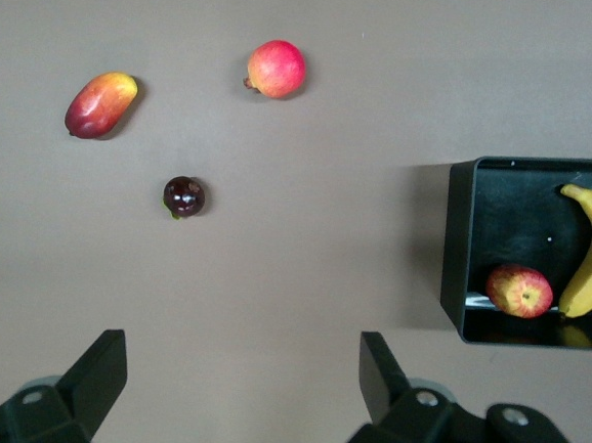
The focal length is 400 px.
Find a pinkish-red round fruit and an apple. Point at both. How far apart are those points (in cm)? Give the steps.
Pinkish-red round fruit: pixel (277, 64), depth ≈ 51.6 cm
Apple: pixel (517, 289), depth ≈ 52.9 cm
Gap in the image plane ≈ 43.9 cm
Depth gap = 52.9 − 51.6 = 1.3 cm
Distance = √(gap in the image plane² + depth gap²) = √(43.9² + 1.3²) = 43.9 cm
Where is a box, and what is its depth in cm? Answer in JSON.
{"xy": [508, 213], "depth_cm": 58.2}
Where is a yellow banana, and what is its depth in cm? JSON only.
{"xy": [575, 304], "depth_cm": 55.8}
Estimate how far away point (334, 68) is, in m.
0.580
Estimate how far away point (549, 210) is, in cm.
57.7
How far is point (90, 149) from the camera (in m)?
0.622
